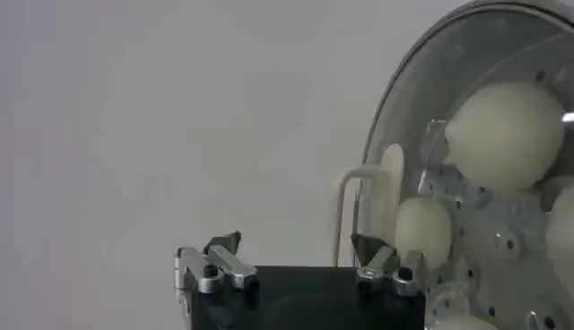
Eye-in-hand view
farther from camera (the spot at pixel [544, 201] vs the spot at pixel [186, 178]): the spot at pixel [186, 178]
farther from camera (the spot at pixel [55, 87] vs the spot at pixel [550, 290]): the spot at pixel [55, 87]
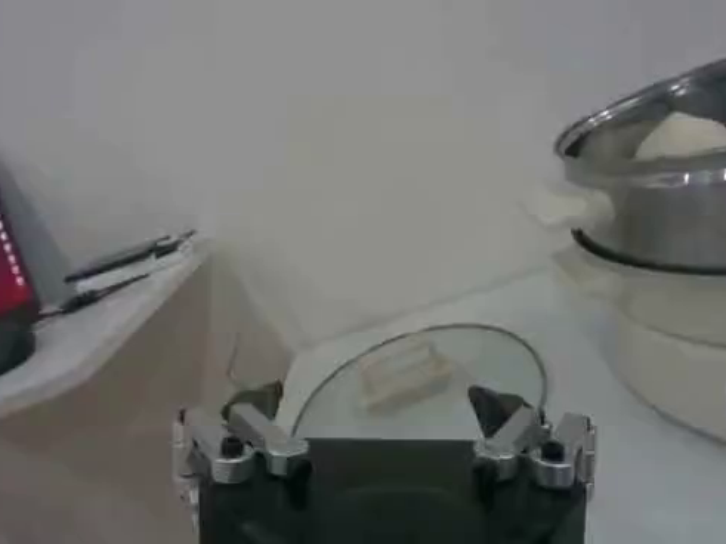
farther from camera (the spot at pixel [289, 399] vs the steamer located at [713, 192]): the spot at pixel [289, 399]
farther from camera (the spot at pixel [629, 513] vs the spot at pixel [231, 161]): the spot at pixel [231, 161]
